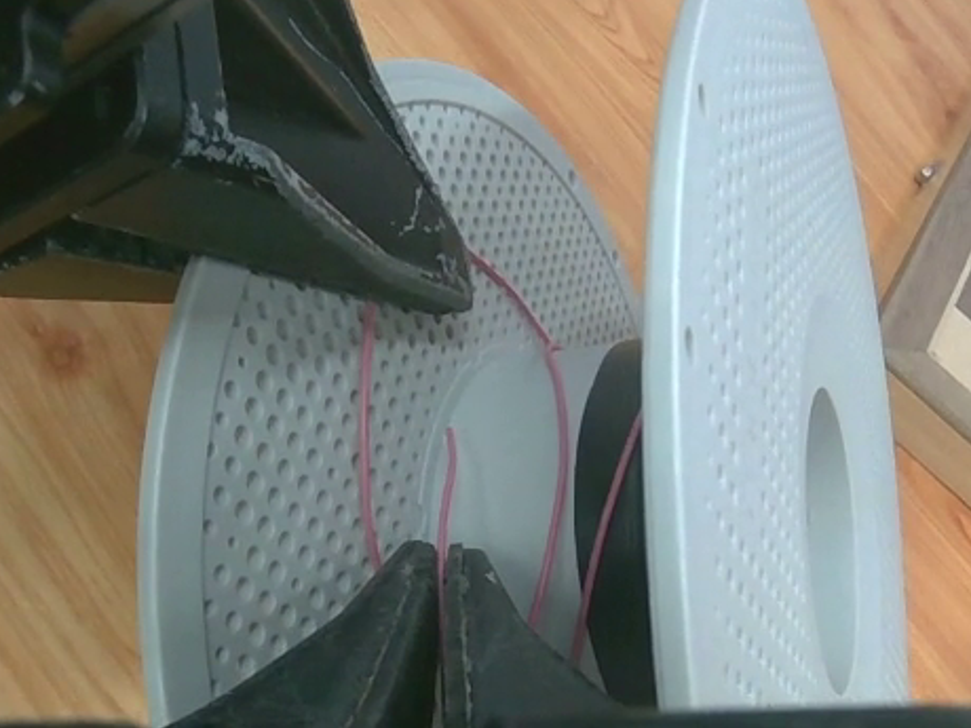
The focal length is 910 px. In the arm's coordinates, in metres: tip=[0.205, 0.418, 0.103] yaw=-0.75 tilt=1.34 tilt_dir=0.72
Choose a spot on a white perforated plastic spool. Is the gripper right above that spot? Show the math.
White perforated plastic spool: at (771, 509)
Spot straight below the gripper: (444, 566)
Error right in the image ≈ 0.027 m
Error up in the image ≈ -0.003 m
Image right, in the arm's axes = (cos(yaw), sin(yaw)) = (cos(-0.75), sin(-0.75)) = (0.732, -0.682)
Image up, in the arm's axes = (-sin(yaw), cos(yaw)) = (0.682, 0.732)
Move = error right · image right + error up · image up = 0.027 · (0.732, -0.682) + (-0.003) · (0.682, 0.732) = (0.018, -0.021) m
New position = tip + move = (0.205, 0.418) + (0.018, -0.021) = (0.223, 0.397) m
Distance to move = √(0.018² + (-0.021)²) = 0.028 m
Lined up (within 0.02 m)? 0.028 ≥ 0.02, so no
